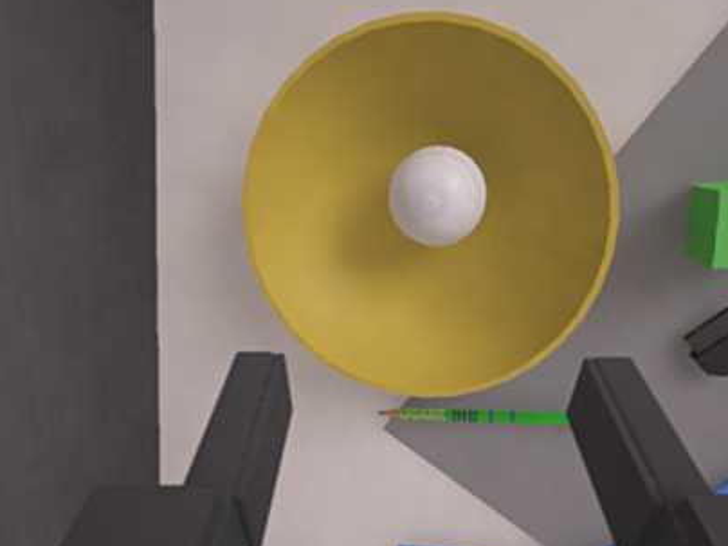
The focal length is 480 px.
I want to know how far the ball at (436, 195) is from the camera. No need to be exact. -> 20 cm
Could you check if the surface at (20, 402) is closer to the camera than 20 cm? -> No
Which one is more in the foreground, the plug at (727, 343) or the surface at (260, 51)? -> The plug at (727, 343)
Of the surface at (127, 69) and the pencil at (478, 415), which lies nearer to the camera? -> The pencil at (478, 415)
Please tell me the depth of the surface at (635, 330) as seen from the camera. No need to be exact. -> 23 cm
